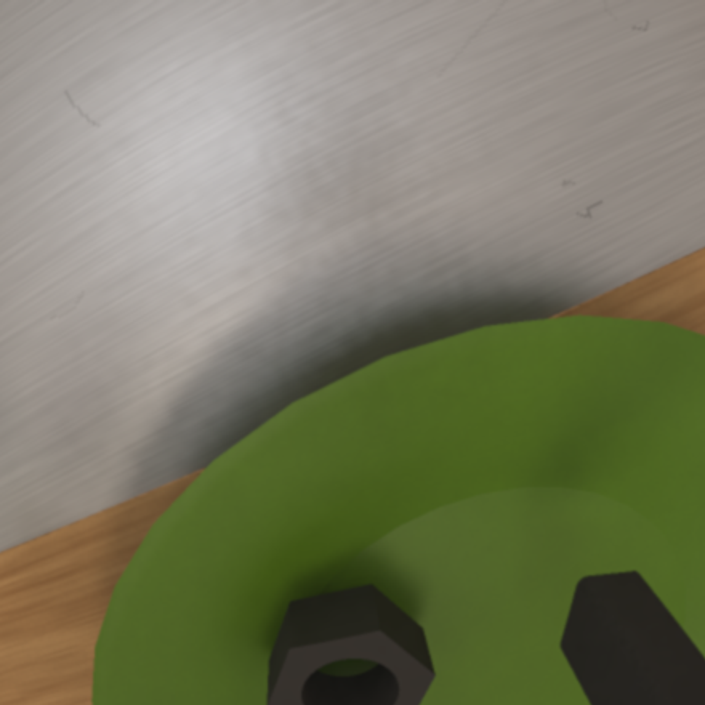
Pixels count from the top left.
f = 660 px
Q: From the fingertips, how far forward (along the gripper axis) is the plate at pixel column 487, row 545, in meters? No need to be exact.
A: I'd say 0.03 meters.
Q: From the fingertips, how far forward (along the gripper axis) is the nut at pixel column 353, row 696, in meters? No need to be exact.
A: I'd say 0.02 meters.
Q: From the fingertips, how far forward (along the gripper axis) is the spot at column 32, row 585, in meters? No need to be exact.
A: I'd say 0.03 meters.
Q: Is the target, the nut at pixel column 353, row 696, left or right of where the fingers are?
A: The answer is right.
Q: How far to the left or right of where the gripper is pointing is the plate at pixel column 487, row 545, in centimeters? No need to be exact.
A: Looks like 4 centimeters to the right.
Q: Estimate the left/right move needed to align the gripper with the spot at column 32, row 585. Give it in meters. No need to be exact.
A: Best guess: 0.05 meters to the left.
